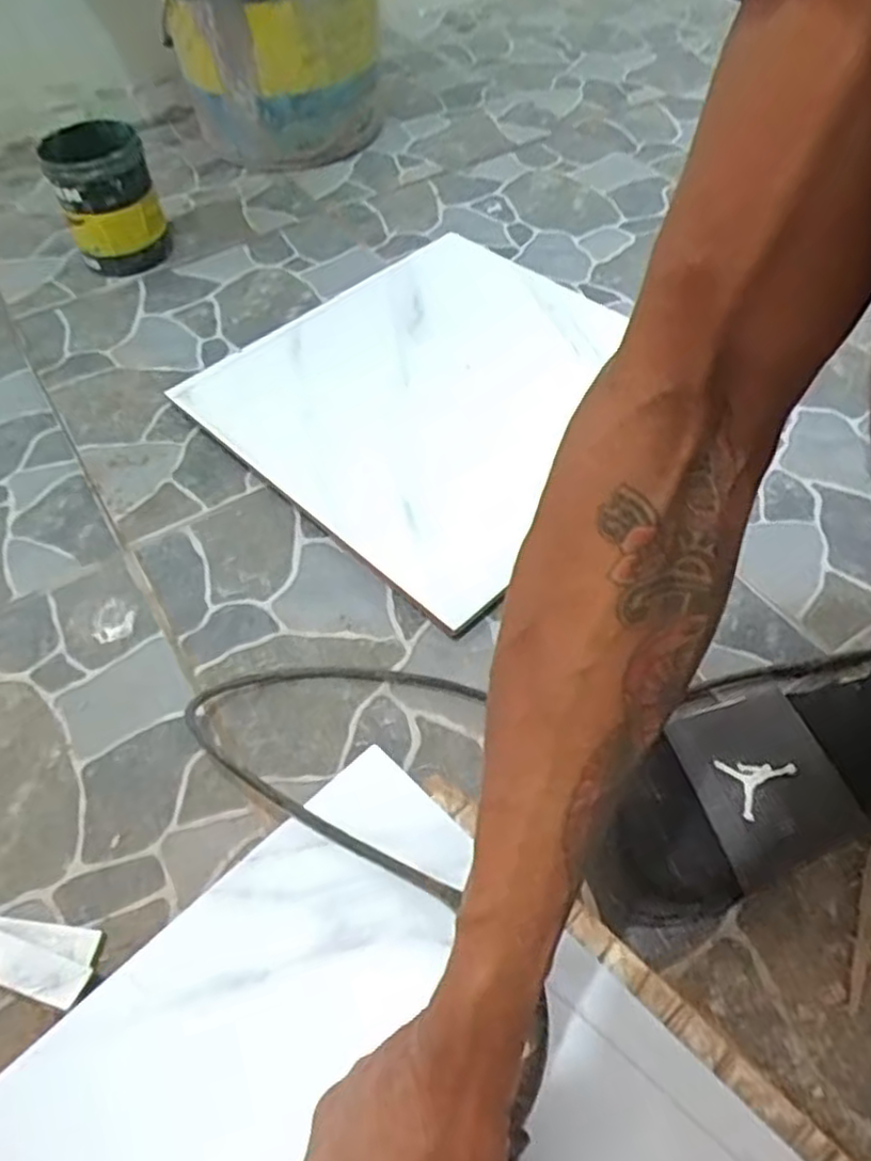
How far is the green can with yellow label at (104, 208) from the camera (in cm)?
94.4
